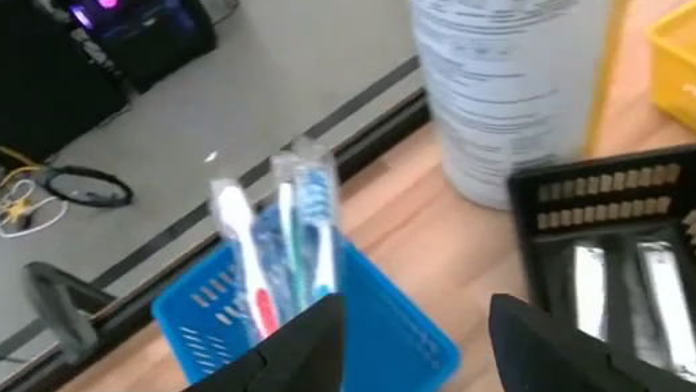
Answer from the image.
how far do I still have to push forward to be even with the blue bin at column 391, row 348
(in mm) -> 127
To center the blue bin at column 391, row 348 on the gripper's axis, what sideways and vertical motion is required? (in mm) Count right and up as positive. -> (-4, -94)
